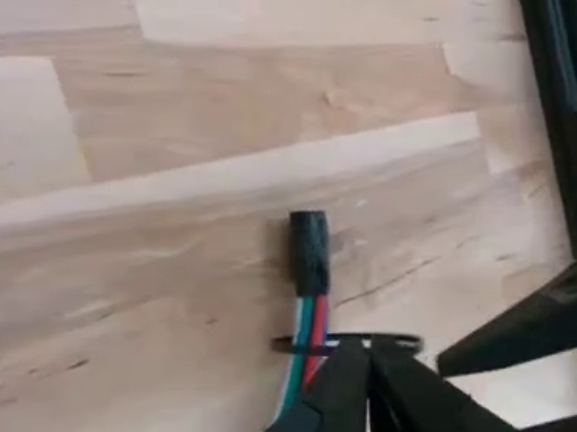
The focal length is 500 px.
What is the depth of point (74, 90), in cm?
16.8
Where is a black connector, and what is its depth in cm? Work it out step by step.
Position in the image: (309, 222)
Edges: (307, 212), (312, 295)
Span in pixels = √((312 − 307)² + (295 − 212)²) = 83 px
Actual span ≈ 3.6 cm
Depth = focal length × actual span / span in pixels = 500 × 3.6 / 83 = 21.7 cm
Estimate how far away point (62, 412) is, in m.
0.16
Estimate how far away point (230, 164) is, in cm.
20.6
